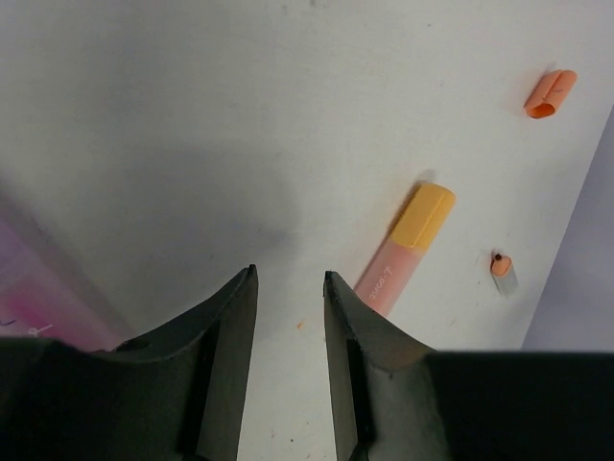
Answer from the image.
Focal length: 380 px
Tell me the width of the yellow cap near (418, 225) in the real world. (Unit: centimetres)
About 2.4 centimetres, judging by the image.

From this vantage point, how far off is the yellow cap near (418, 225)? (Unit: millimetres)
Somewhere near 223 millimetres.

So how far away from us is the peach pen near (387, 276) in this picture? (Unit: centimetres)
Depth: 22.6 centimetres.

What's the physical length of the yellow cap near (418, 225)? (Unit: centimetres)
4.2 centimetres, roughly.

